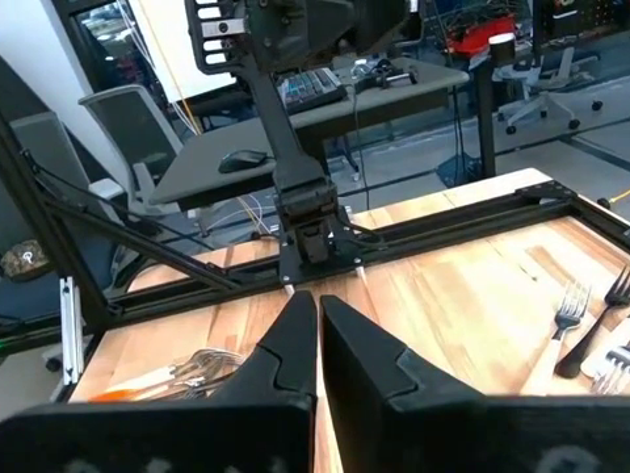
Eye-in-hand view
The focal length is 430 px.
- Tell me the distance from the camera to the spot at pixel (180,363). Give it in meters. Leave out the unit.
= 0.54
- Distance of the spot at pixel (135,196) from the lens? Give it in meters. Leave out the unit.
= 2.20
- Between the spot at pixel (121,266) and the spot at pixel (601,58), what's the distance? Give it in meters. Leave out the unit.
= 3.78
